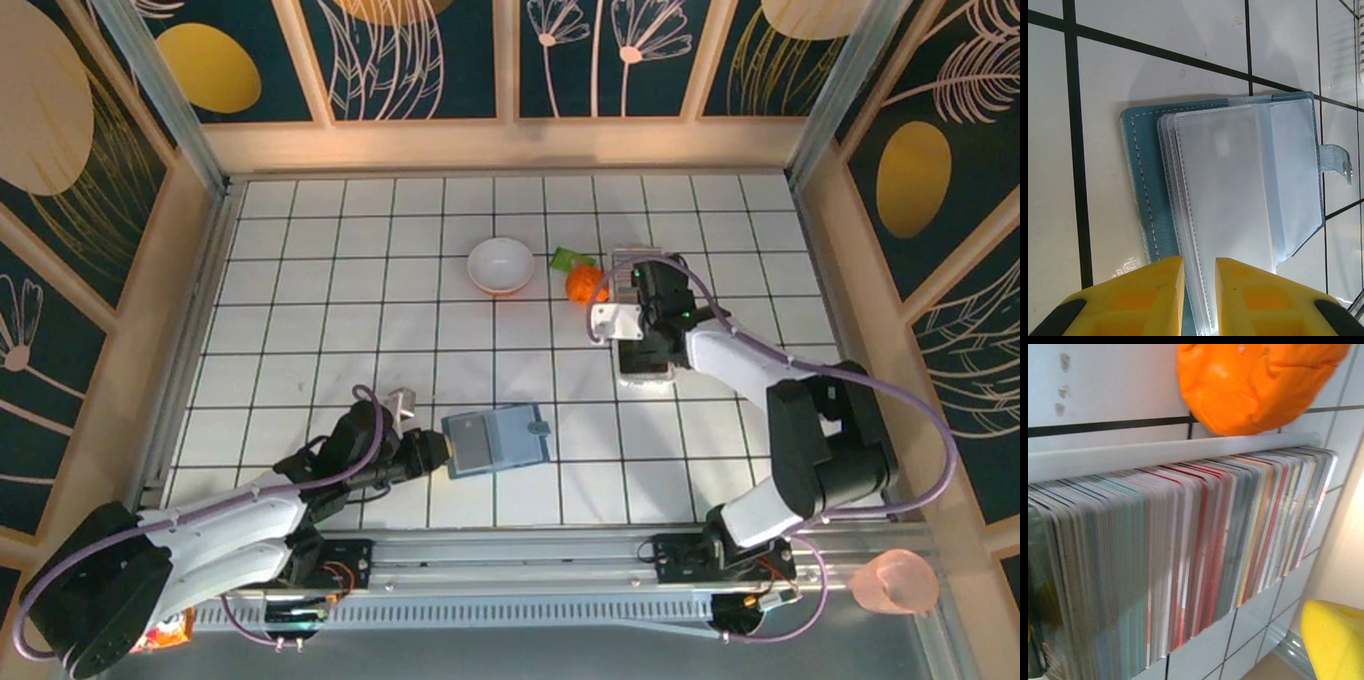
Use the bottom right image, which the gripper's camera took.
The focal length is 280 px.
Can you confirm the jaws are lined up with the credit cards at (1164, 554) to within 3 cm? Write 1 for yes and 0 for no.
1
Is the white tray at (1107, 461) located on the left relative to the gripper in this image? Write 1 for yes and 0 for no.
1
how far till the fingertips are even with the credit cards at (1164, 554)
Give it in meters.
About 0.01 m.
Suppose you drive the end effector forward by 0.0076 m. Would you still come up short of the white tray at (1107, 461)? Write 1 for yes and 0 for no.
1
